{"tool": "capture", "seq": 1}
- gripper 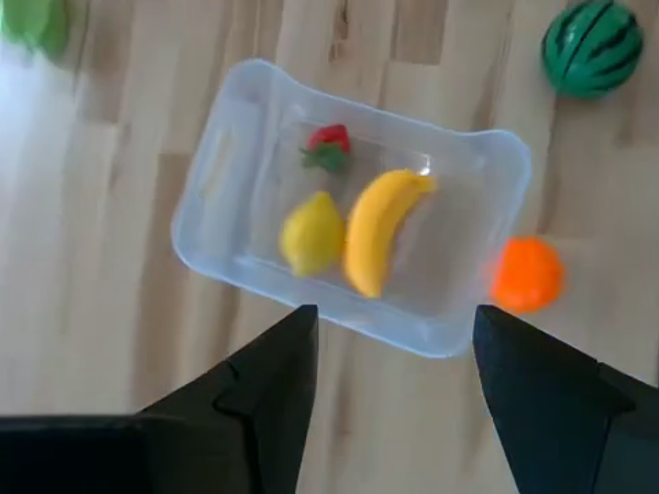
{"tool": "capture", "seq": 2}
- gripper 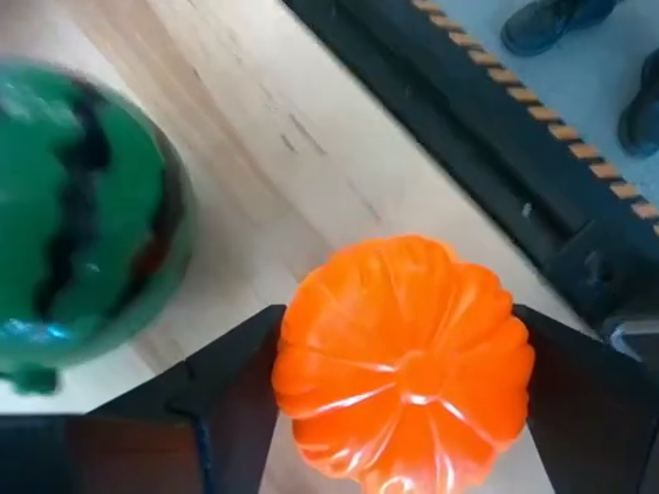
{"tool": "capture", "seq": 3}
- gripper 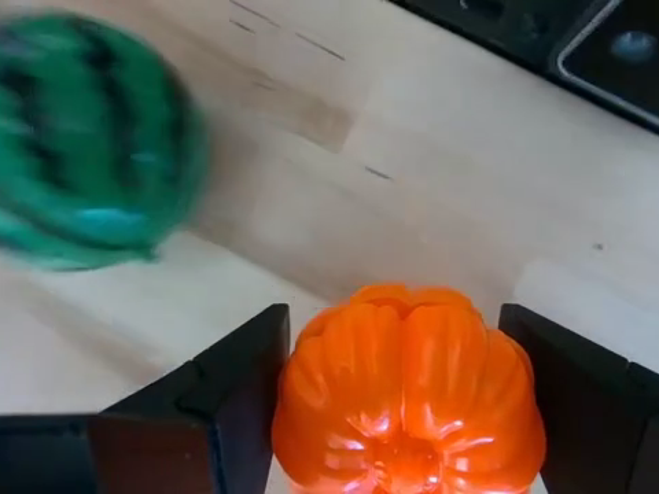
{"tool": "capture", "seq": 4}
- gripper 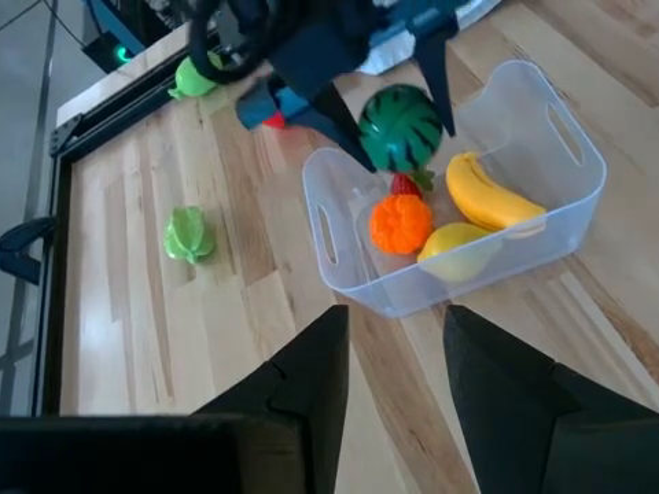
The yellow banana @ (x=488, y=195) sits 326 mm from the camera.
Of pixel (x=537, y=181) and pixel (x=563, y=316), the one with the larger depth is pixel (x=537, y=181).
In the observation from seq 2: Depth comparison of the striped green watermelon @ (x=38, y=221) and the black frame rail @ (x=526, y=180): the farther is the black frame rail.
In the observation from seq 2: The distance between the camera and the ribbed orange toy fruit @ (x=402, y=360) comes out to 83 mm.
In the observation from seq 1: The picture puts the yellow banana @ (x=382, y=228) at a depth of 308 mm.
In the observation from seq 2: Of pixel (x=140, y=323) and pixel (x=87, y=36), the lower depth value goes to pixel (x=140, y=323).
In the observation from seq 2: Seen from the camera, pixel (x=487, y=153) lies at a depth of 118 mm.
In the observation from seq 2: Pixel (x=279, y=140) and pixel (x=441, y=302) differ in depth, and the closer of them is pixel (x=441, y=302).
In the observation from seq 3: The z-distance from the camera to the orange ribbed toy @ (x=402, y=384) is 76 mm.
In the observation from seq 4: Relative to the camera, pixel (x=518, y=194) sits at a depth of 357 mm.
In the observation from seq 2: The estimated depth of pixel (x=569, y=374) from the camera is 76 mm.
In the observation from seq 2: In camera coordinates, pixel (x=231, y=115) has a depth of 124 mm.
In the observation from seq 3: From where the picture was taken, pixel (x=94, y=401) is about 145 mm away.
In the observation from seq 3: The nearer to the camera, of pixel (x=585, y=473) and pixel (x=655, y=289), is pixel (x=585, y=473).
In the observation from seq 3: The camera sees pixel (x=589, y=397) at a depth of 69 mm.
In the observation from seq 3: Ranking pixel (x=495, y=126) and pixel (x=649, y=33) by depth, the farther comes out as pixel (x=495, y=126).
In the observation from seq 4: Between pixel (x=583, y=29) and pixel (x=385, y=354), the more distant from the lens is pixel (x=583, y=29).
